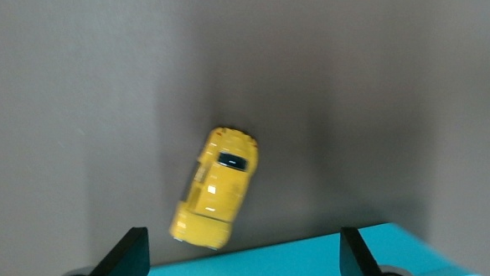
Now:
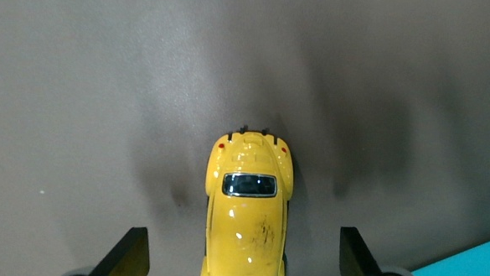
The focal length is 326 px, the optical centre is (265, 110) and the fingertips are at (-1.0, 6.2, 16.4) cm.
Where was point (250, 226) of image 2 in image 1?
[228, 185]
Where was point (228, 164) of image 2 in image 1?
[222, 146]
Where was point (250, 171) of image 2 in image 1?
[234, 153]
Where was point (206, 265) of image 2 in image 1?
[184, 205]
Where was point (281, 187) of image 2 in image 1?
[250, 167]
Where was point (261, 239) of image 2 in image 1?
[232, 194]
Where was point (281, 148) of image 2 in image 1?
[253, 145]
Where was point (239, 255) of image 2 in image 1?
[215, 201]
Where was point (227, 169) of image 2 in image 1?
[221, 148]
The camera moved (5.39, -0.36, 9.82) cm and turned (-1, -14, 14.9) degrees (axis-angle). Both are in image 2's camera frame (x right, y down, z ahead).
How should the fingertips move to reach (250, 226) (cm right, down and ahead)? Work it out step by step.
In image 1: (228, 185)
Lens distortion: small
Without the rotation = (228, 185) rotated by (1, 14, -14.9) degrees = (327, 176)
Disparity in x = 327 - 250 = 77 px
Pixels from centre = 327 - 265 = 62 px
Depth = (focal length × move right - pixels from centre × move ahead) / disparity = (326 × 5.39 - 62 × 9.82) / 77 = (1757.14 - 608.84) / 77 = 1148.3 / 77 = 14.9 cm
Right of the camera = (x - centre x) × depth / focal length = (250 - 265) × 14.9 / 326 = -0.7 cm
Down from the camera = (y - centre y) × depth / focal length = (226 - 110) × 14.9 / 326 = 5.3 cm
Offset = (right, down, depth) - fingertips = (-0.7, 5.3, 14.9) - (-1.0, 6.2, 16.4) = (0.3, -0.9, -1.5) cm
Would the fingertips close on that exact spot? maybe
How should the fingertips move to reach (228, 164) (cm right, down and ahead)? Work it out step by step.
In image 1: (222, 146)
Lens distortion: small
Without the rotation = (222, 146) rotated by (1, 14, -14.9) degrees = (311, 140)
Disparity in x = 311 - 228 = 83 px
Pixels from centre = 311 - 265 = 46 px
Depth = (focal length × move right - pixels from centre × move ahead) / disparity = (326 × 5.39 - 46 × 9.82) / 83 = (1757.14 - 451.72) / 83 = 1305.42 / 83 = 15.7 cm
Right of the camera = (x - centre x) × depth / focal length = (228 - 265) × 15.7 / 326 = -1.8 cm
Down from the camera = (y - centre y) × depth / focal length = (164 - 110) × 15.7 / 326 = 2.6 cm
Offset = (right, down, depth) - fingertips = (-1.8, 2.6, 15.7) - (-1.0, 6.2, 16.4) = (-0.8, -3.6, -0.7) cm
Would the fingertips close on that exact spot? no
